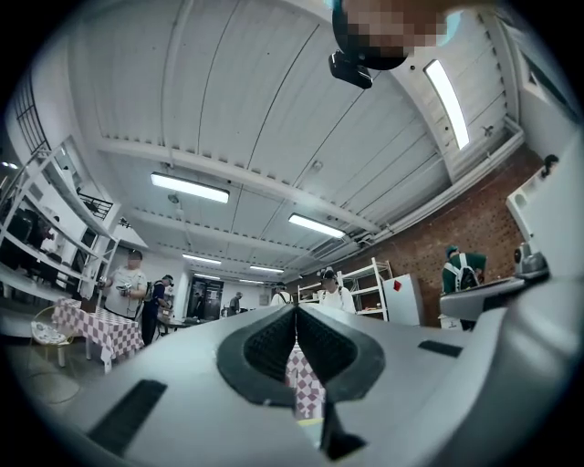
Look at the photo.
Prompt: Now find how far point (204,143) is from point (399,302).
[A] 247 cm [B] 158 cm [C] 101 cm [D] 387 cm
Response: [D]

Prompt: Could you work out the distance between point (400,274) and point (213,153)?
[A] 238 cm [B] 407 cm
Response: [B]

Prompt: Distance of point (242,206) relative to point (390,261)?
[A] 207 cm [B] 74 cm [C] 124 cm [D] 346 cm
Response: [D]

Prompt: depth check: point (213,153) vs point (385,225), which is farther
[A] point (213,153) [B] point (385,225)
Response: [B]

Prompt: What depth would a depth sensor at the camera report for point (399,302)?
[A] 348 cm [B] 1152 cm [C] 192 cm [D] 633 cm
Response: [C]

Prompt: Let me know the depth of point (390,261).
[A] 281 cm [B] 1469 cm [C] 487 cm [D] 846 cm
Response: [A]

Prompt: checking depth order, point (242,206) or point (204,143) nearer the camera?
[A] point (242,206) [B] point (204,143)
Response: [B]

